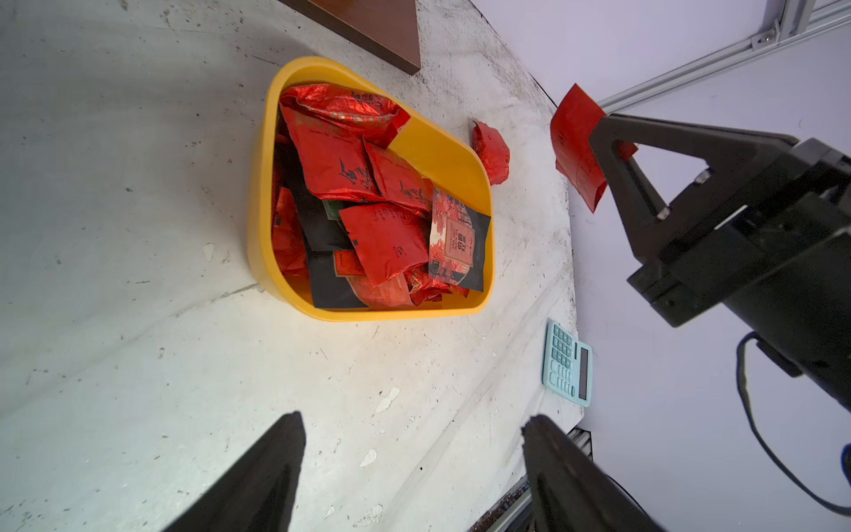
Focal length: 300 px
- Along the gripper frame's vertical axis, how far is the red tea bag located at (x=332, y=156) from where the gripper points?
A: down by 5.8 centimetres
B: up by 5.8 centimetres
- B: up by 5.8 centimetres
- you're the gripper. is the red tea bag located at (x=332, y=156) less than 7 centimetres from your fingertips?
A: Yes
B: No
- B: No
